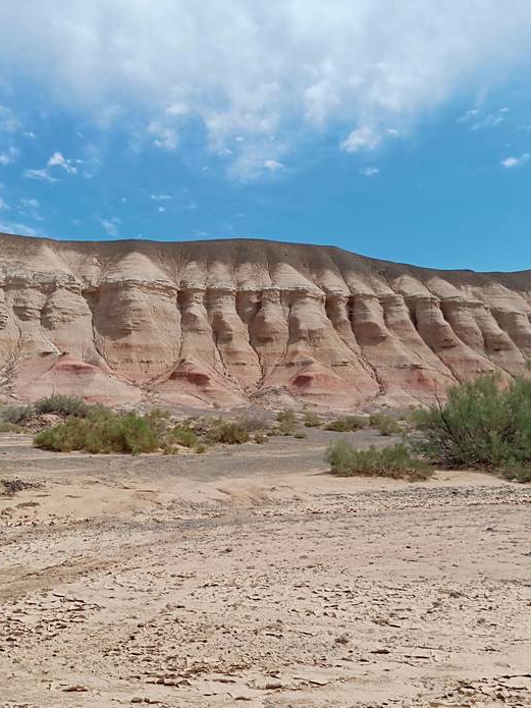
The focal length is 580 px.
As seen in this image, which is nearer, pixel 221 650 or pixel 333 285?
pixel 221 650

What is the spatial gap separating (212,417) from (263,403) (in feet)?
43.0

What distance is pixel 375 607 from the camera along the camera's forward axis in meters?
5.04

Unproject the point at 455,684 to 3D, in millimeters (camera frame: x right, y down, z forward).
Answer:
(1147, 2006, 3582)

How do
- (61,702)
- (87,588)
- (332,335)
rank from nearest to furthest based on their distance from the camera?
1. (61,702)
2. (87,588)
3. (332,335)

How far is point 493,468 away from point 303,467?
17.1ft

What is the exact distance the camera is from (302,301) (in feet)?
208

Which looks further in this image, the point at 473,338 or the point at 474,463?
the point at 473,338

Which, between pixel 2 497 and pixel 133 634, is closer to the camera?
pixel 133 634

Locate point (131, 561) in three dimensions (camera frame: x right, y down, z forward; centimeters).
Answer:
(-152, 237, 651)

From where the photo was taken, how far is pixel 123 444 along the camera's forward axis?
748 inches

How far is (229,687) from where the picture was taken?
3428 millimetres

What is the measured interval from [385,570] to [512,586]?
1227 millimetres

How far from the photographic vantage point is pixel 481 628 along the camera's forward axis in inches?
181

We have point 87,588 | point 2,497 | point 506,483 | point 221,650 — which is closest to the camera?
point 221,650

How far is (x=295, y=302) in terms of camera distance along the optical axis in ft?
208

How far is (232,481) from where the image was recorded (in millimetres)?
13670

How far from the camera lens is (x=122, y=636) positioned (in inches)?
165

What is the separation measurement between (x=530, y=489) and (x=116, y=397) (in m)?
33.9

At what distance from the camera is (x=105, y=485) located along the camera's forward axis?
40.2ft

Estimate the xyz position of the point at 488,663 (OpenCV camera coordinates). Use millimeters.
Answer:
(1470, 2049, 3914)

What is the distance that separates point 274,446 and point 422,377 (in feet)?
124

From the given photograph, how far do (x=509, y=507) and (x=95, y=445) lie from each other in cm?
1253
